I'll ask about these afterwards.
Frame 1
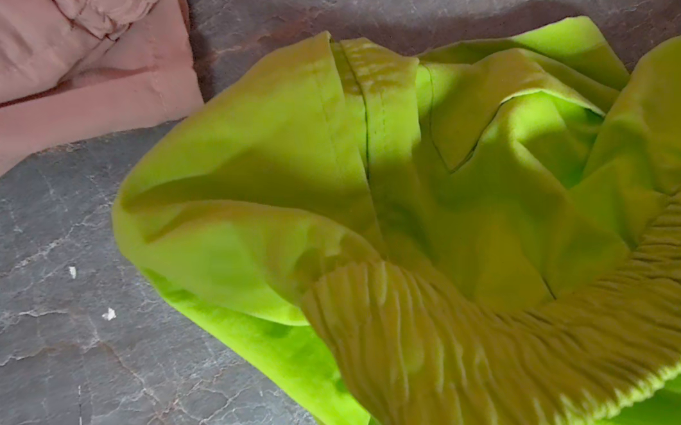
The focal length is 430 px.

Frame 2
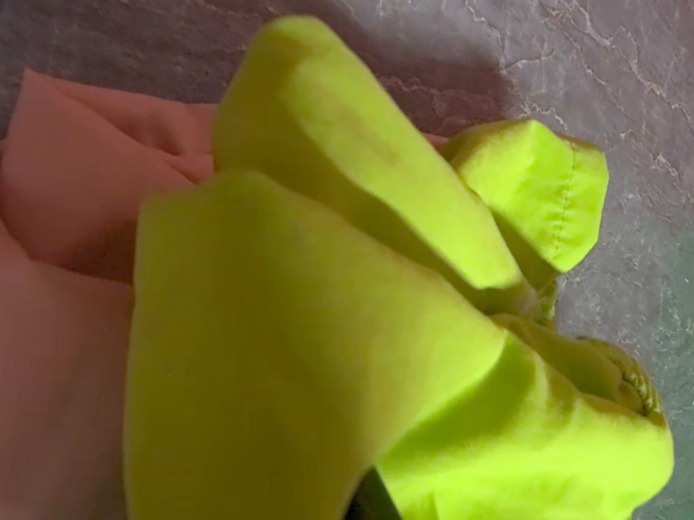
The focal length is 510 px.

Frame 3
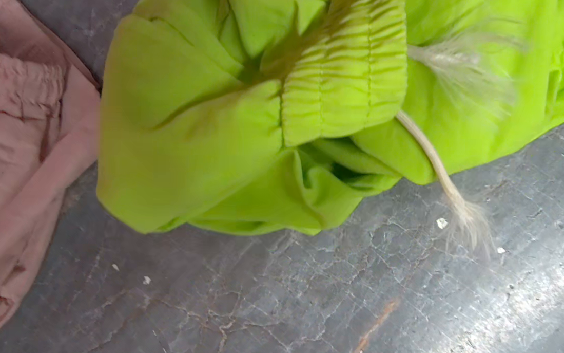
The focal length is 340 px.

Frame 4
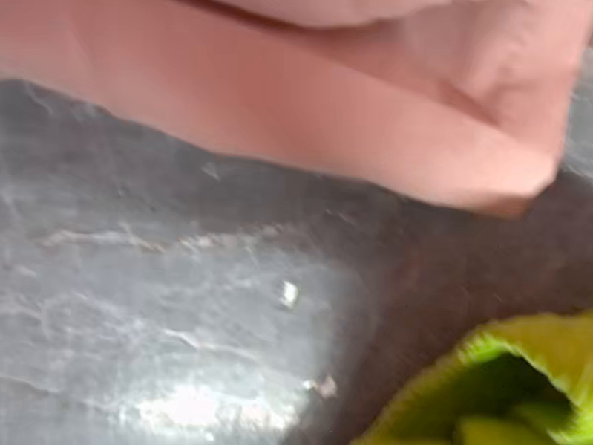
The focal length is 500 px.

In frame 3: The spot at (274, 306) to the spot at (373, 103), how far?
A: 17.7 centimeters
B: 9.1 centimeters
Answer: A
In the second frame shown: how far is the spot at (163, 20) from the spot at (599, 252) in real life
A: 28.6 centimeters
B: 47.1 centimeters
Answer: A
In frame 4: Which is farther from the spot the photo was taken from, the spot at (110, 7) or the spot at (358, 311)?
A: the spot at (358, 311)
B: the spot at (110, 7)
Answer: A
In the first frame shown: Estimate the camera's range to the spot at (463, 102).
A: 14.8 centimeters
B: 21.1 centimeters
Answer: B
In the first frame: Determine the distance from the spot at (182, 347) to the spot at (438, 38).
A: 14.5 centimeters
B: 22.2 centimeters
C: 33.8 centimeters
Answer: B
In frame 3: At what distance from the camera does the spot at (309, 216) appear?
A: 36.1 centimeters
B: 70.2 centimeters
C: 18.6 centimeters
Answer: C
